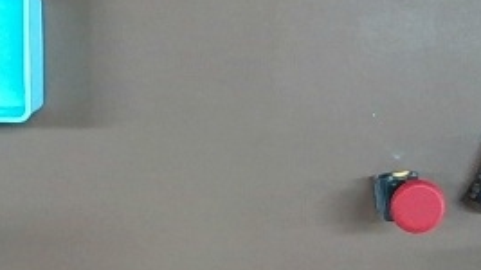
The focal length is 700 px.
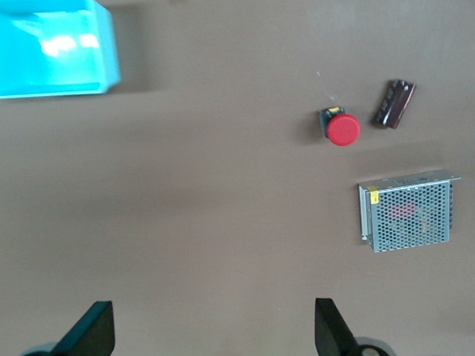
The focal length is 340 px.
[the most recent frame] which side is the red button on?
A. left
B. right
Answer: B
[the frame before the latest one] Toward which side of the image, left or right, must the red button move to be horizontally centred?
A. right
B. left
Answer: B
